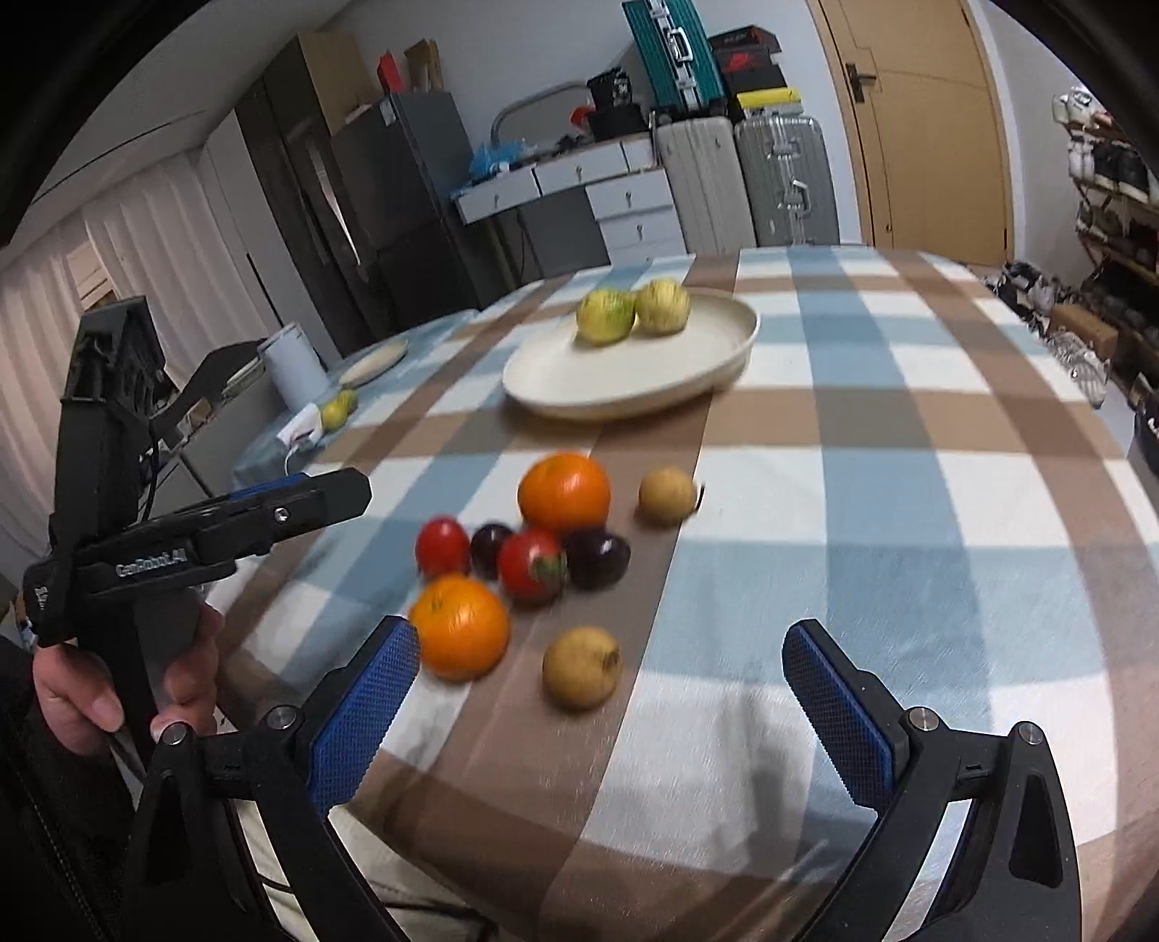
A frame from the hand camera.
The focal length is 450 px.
If the wrist rolled 180 degrees so the camera is upside down, would the brown round fruit at (581, 662) show up to the right or left of the white canister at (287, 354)?
1: right
2: left
Answer: 2: left
Turning the photo upside down by spinning it 180 degrees, on which side would the white canister appear, right or left?
1: right
2: left
Answer: 1: right
With only the camera's flash lighting them and equally reflective surfaces, which should I tell someone will look dimmer, the brown round fruit at (581, 662) or the white canister?
1: the white canister
2: the brown round fruit
Answer: 1: the white canister
